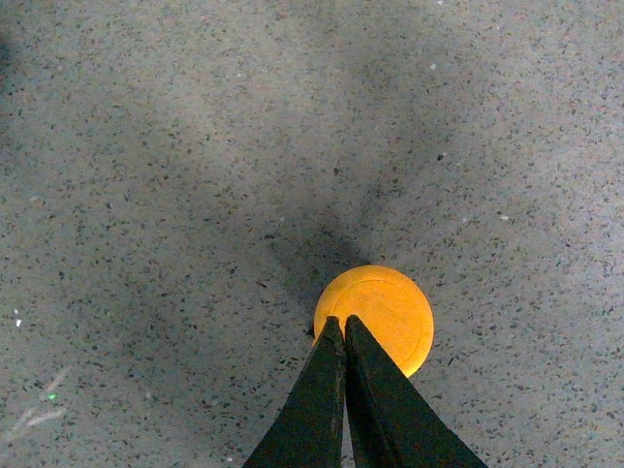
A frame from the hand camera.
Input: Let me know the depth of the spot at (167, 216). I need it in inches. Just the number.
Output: 7.9
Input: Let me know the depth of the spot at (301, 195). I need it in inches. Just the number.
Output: 7.9
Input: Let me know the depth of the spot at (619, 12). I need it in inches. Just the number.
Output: 9.0
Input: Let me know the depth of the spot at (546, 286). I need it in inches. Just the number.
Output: 7.6
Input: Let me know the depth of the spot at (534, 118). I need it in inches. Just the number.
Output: 8.4
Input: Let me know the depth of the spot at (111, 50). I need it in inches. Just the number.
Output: 8.7
